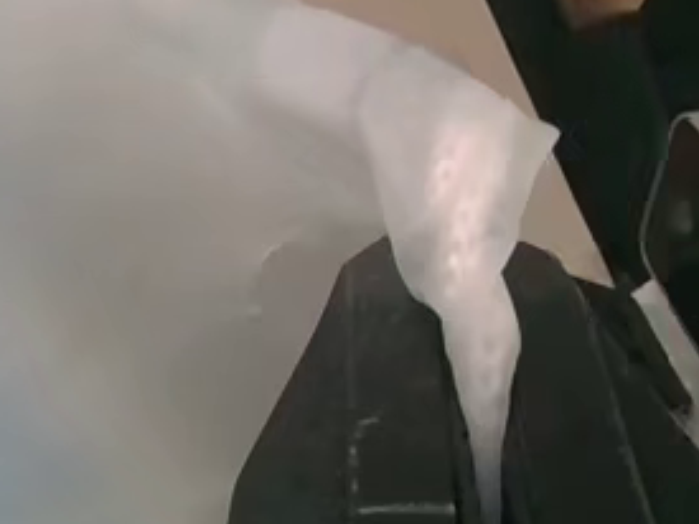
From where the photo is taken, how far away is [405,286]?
0.07 metres

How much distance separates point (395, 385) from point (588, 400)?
1.3 cm

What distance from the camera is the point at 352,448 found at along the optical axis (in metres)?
0.07

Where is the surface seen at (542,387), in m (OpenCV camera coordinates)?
(0.013, 0.008, 0.068)

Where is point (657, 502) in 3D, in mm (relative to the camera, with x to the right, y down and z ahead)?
(19, 15, 62)

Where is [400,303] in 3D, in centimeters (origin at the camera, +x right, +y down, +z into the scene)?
(0.4, 0.3, 7.4)

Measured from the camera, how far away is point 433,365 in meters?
0.07

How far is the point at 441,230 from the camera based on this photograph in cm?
7.6

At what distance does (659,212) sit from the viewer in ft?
0.64

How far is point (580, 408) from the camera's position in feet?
0.22

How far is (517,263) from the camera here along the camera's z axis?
0.08m

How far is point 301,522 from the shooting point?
2.44 inches

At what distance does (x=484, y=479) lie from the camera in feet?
0.22
